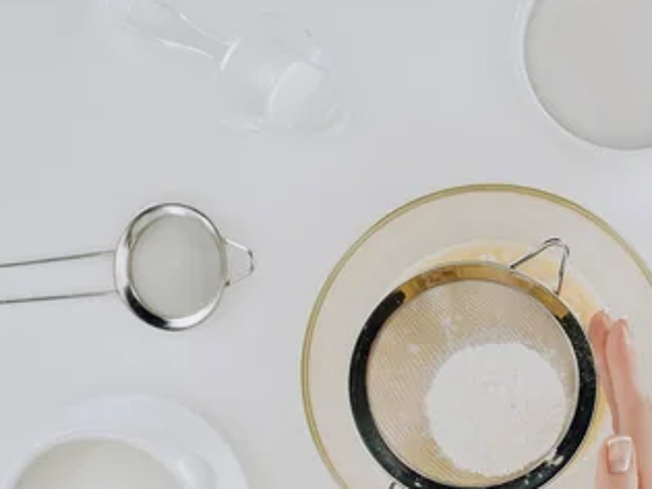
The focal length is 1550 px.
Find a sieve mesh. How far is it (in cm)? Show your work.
Pixel: (435, 347)
Opposite edges: (379, 432), (535, 299)
Size in pixels = sqrt((535 - 379)^2 + (432 - 299)^2) = 205 px
True size ≈ 10.6 cm
Distance = focal length * true size / size in pixels = 1550 * 10.6 / 205 = 80.1 cm
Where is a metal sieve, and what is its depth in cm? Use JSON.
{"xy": [419, 359], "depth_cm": 80.6}
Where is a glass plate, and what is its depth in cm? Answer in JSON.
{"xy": [477, 239], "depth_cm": 83.1}
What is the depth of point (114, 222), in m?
0.855
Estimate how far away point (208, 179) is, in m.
0.849
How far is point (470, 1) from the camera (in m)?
0.844
